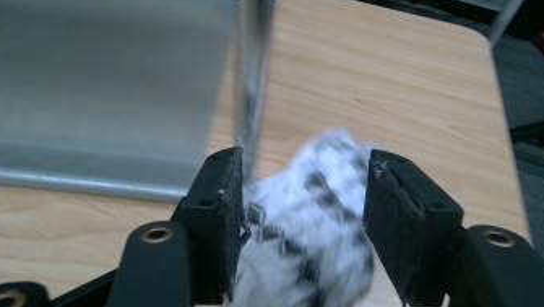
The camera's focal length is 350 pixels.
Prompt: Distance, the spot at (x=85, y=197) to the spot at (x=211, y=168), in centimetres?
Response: 14.2 centimetres

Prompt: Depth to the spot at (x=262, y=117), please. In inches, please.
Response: 10.1 inches

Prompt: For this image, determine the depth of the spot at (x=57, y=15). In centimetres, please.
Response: 31.7 centimetres

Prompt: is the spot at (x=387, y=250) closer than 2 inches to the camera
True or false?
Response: false

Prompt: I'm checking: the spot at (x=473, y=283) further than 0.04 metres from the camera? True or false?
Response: true

